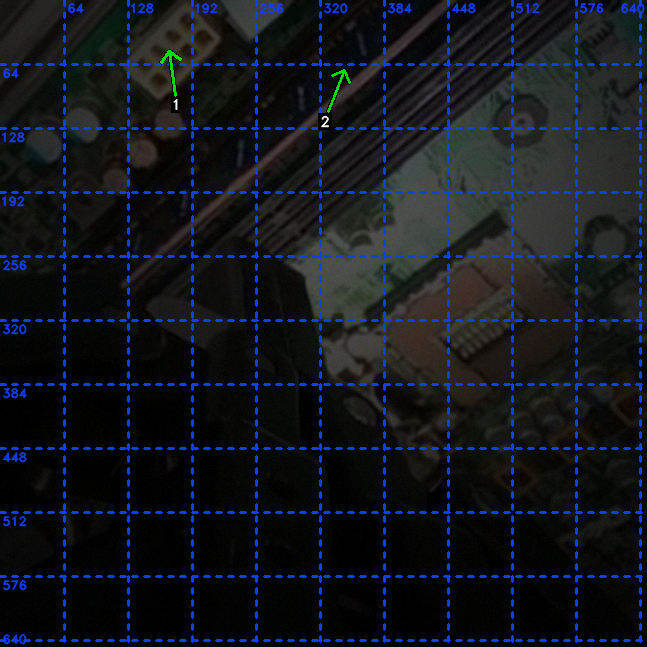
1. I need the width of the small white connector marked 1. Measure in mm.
12 mm
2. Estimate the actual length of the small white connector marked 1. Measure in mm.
20 mm
